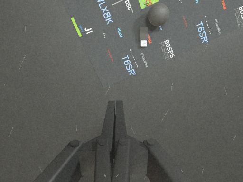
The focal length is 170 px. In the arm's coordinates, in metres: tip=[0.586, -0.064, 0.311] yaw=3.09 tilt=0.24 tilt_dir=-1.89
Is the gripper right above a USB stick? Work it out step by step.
USB stick: at (143, 36)
Going straight down, the gripper lands at: (112, 79)
Gap right in the image ≈ 0.065 m
Gap up in the image ≈ 0.085 m
Image right, in the arm's axes = (cos(yaw), sin(yaw)) = (cos(3.09), sin(3.09)) = (-0.999, 0.052)
Image up, in the arm's axes = (-sin(yaw), cos(yaw)) = (-0.052, -0.999)
Move = gap right * image right + gap up * image up = 0.065 * (-0.999, 0.052) + 0.085 * (-0.052, -0.999) = (-0.069, -0.082) m
Goal = tip + move = (0.586, -0.064) + (-0.069, -0.082) = (0.517, -0.146) m
Distance to move = sqrt((-0.069)^2 + (-0.082)^2) = 0.107 m
Lined up (within 0.02 m)? 0.107 >= 0.02, so no
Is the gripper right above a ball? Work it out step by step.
Ball: at (158, 14)
Going straight down, the gripper lands at: (112, 79)
Gap right in the image ≈ 0.085 m
Gap up in the image ≈ 0.120 m
Image right, in the arm's axes = (cos(yaw), sin(yaw)) = (cos(3.09), sin(3.09)) = (-0.999, 0.052)
Image up, in the arm's axes = (-sin(yaw), cos(yaw)) = (-0.052, -0.999)
Move = gap right * image right + gap up * image up = 0.085 * (-0.999, 0.052) + 0.120 * (-0.052, -0.999) = (-0.091, -0.115) m
Goal = tip + move = (0.586, -0.064) + (-0.091, -0.115) = (0.495, -0.179) m
Distance to move = sqrt((-0.091)^2 + (-0.115)^2) = 0.147 m
Lined up (within 0.02 m)? 0.147 >= 0.02, so no
